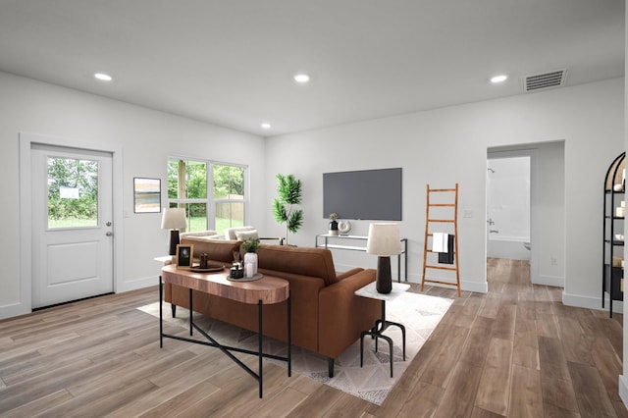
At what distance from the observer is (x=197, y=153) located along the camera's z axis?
5.64 m

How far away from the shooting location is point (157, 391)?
218cm

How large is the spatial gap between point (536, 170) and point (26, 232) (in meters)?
7.11

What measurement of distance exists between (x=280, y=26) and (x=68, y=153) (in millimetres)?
3322

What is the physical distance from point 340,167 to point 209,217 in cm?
261

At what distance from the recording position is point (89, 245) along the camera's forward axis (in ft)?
14.2

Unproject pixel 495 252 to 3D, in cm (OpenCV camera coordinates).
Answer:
(425, 103, 751)

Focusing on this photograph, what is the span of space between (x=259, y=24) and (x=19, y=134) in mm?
3167

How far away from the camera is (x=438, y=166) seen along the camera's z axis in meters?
5.00

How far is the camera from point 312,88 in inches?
162

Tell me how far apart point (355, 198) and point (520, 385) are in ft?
12.7

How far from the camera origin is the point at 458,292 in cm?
449

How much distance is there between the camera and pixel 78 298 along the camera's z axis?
4.21 metres

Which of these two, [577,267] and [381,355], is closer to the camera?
[381,355]

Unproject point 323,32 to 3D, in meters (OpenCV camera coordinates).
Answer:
(0.08, -1.53, 2.78)

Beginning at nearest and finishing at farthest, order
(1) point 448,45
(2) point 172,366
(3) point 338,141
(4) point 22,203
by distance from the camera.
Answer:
(2) point 172,366, (1) point 448,45, (4) point 22,203, (3) point 338,141

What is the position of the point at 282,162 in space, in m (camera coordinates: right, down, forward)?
(-0.68, -0.99, 6.77)

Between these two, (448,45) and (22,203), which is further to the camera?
(22,203)

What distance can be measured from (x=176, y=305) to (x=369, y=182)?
11.8 feet

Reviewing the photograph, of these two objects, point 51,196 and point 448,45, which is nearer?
point 448,45

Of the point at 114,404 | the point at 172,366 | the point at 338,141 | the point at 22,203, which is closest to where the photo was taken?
the point at 114,404

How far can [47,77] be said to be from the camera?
3.71 meters

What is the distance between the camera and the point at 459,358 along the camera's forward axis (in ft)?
8.69
